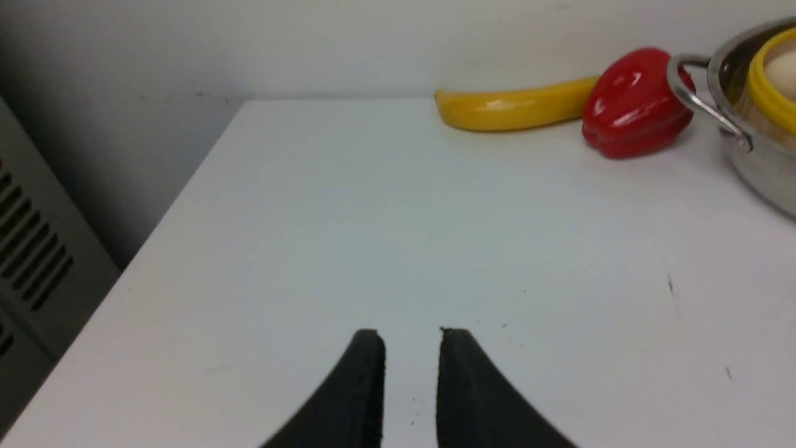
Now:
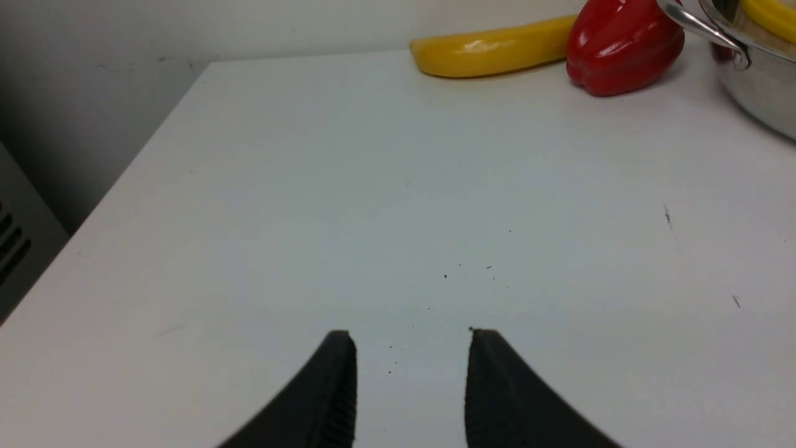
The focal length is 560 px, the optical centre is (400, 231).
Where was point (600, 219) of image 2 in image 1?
[606, 287]
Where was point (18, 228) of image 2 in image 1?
[63, 246]
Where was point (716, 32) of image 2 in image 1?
[722, 118]
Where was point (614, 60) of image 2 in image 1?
[626, 130]
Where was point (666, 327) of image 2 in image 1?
[660, 399]
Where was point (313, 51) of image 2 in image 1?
[344, 94]
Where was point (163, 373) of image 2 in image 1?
[211, 415]
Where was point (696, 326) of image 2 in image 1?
[687, 400]
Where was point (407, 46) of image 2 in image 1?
[432, 94]
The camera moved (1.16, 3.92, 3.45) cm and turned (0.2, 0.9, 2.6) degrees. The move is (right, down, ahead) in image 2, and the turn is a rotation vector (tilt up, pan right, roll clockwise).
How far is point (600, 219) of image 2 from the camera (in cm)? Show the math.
Match in image 1: (606, 287)
Lens distortion: small
Without the rotation = (606, 287) rotated by (-0.2, -0.9, -2.6) degrees = (598, 279)
Disparity in y = 279 - 219 = 60 px
Pixels from centre = 279 - 231 = 48 px
Depth = (focal length * move down - pixels from centre * move ahead) / disparity = (560 * 3.92 - 48 * 3.45) / 60 = (2195.2 - 165.6) / 60 = 2029.6 / 60 = 33.8 cm
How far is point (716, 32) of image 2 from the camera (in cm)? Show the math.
Match in image 1: (722, 118)
Lens distortion: small
Without the rotation = (722, 118) rotated by (-0.2, -0.9, -2.6) degrees = (705, 107)
Disparity in y = 107 - 32 = 75 px
Pixels from centre = 107 - 231 = -124 px
Depth = (focal length * move down - pixels from centre * move ahead) / disparity = (560 * 3.92 - (-124) * 3.45) / 75 = (2195.2 - (-427.8)) / 75 = 2623 / 75 = 35.0 cm
